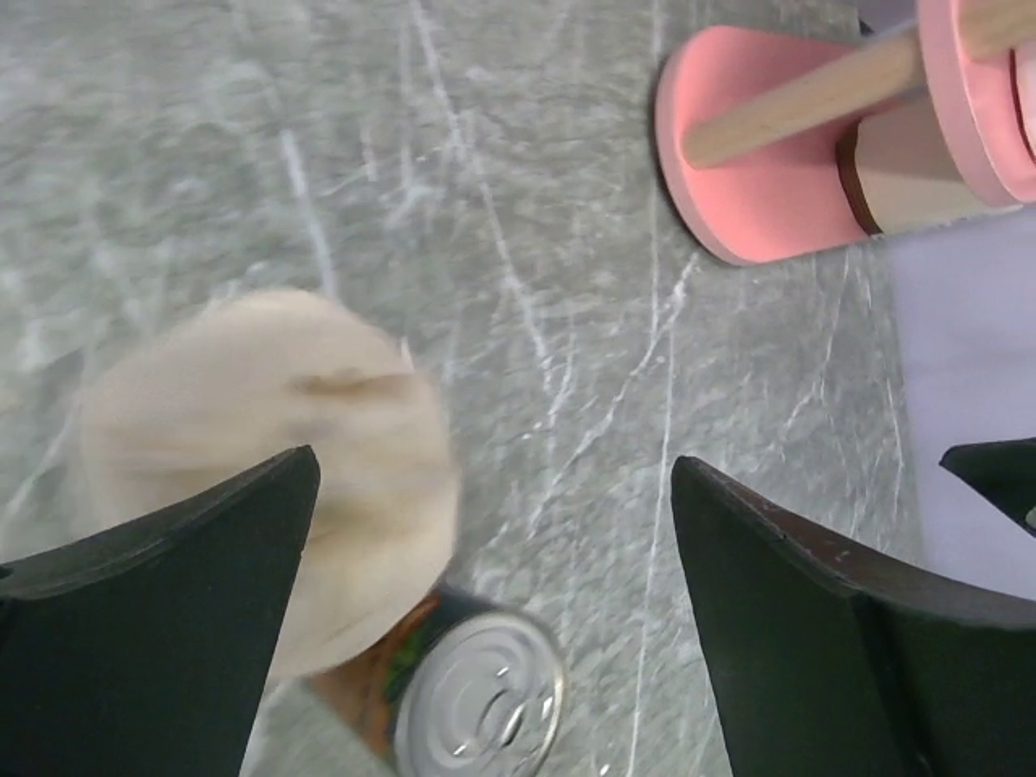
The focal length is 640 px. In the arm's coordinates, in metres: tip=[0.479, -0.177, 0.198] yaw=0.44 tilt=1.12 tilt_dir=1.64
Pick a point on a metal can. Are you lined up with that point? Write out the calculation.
Metal can: at (455, 695)
Going straight down, the gripper lands at: (271, 464)
Gap right in the picture ~ 0.039 m
Gap up in the picture ~ -0.080 m
Picture right, in the arm's axes = (cos(yaw), sin(yaw)) = (cos(0.44), sin(0.44)) = (0.905, 0.426)
Picture up, in the arm's axes = (-sin(yaw), cos(yaw)) = (-0.426, 0.905)
Move = gap right * picture right + gap up * picture up = 0.039 * (0.905, 0.426) + (-0.080) * (-0.426, 0.905) = (0.069, -0.056) m
Goal = tip + move = (0.479, -0.177) + (0.069, -0.056) = (0.548, -0.233) m
Length of the move = sqrt(0.069**2 + (-0.056)**2) = 0.089 m
Lined up (within 0.02 m)? 0.089 >= 0.02, so no
